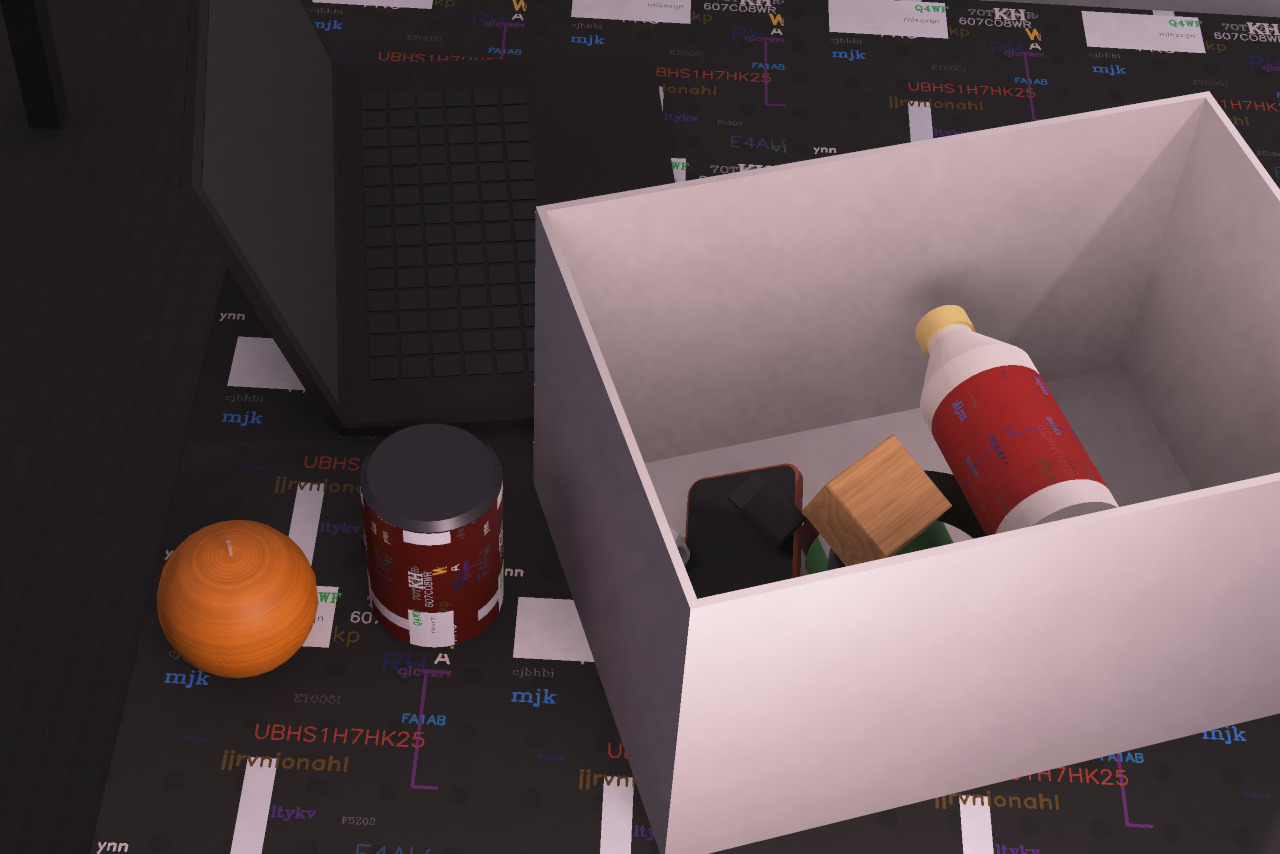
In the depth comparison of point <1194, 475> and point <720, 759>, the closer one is point <720, 759>.
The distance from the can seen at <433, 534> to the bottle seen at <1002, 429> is 29 centimetres.
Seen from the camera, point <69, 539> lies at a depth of 234 centimetres.
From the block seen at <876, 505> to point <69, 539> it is 151 centimetres.
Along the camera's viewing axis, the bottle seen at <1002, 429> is 106 centimetres out.
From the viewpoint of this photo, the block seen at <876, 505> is 103 centimetres away.
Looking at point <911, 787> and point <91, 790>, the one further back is point <91, 790>.
